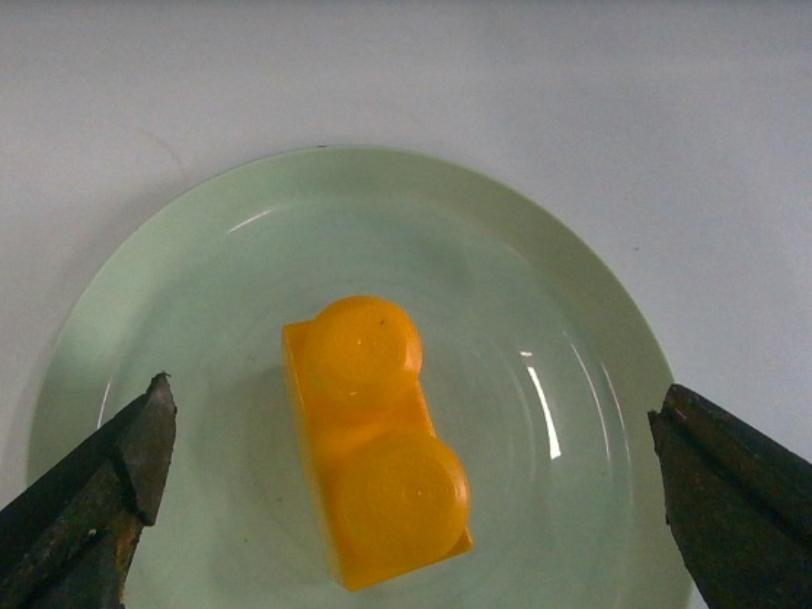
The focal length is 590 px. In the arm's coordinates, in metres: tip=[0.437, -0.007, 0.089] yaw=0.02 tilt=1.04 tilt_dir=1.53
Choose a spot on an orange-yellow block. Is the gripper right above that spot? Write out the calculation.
Orange-yellow block: at (376, 439)
Spot straight below the gripper: (392, 450)
Error right in the image ≈ -0.002 m
Error up in the image ≈ 0.004 m
Image right, in the arm's axes = (cos(yaw), sin(yaw)) = (cos(0.02), sin(0.02)) = (1.000, 0.020)
Image up, in the arm's axes = (-sin(yaw), cos(yaw)) = (-0.020, 1.000)
Move = error right × image right + error up × image up = -0.002 × (1.000, 0.020) + 0.004 × (-0.020, 1.000) = (-0.002, 0.004) m
New position = tip + move = (0.437, -0.007) + (-0.002, 0.004) = (0.435, -0.003) m
Distance to move = √((-0.002)² + 0.004²) = 0.004 m
Lined up (within 0.02 m)? 0.004 < 0.02, so yes
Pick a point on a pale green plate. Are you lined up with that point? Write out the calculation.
Pale green plate: at (172, 284)
Spot straight below the gripper: (392, 450)
Error right in the image ≈ -0.060 m
Error up in the image ≈ 0.061 m
Image right, in the arm's axes = (cos(yaw), sin(yaw)) = (cos(0.02), sin(0.02)) = (1.000, 0.020)
Image up, in the arm's axes = (-sin(yaw), cos(yaw)) = (-0.020, 1.000)
Move = error right × image right + error up × image up = -0.060 × (1.000, 0.020) + 0.061 × (-0.020, 1.000) = (-0.061, 0.060) m
New position = tip + move = (0.437, -0.007) + (-0.061, 0.060) = (0.376, 0.053) m
Distance to move = √((-0.061)² + 0.060²) = 0.086 m
Lined up (within 0.02 m)? 0.086 ≥ 0.02, so no
